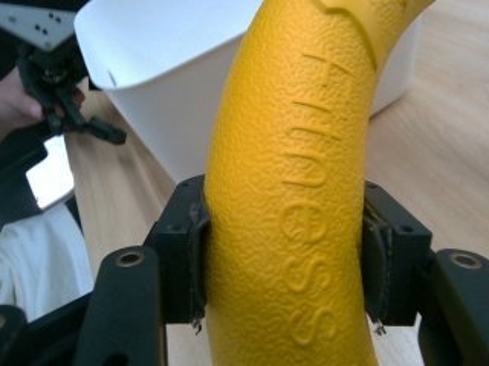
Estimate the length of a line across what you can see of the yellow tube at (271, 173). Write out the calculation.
Actual size ≈ 3.9 cm
Opposite edges: (207, 164), (363, 188)
Size in pixels = √((363 − 207)² + (188 − 164)²) = 158 px
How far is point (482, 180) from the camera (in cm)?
24.9
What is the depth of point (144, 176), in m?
0.36
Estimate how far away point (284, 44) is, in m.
0.08
